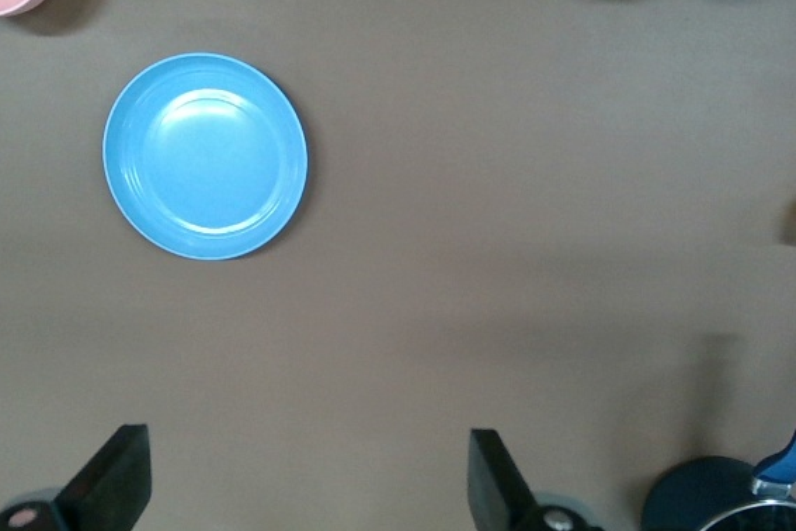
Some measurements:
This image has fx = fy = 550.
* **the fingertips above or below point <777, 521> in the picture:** Above
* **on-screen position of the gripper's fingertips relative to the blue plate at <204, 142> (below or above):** Below
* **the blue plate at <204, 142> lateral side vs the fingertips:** Left
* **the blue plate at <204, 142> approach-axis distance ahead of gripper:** 39.5 cm
